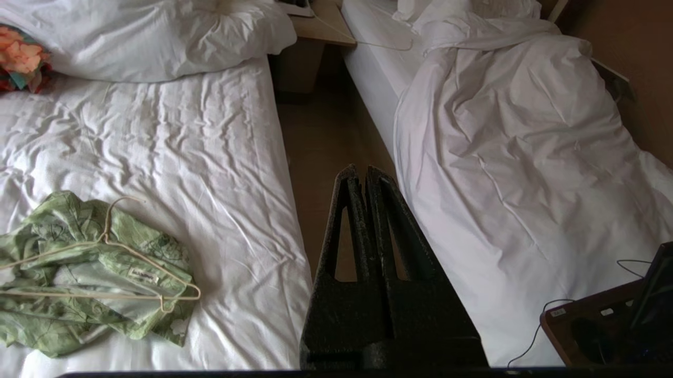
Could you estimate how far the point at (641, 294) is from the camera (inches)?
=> ~26.0 inches
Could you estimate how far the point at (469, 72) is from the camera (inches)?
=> ~55.6 inches
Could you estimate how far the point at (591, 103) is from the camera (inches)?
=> ~54.0 inches
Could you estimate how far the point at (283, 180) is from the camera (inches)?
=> ~37.2 inches
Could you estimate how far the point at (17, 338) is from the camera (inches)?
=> ~21.7 inches
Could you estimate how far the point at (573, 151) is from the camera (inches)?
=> ~49.3 inches
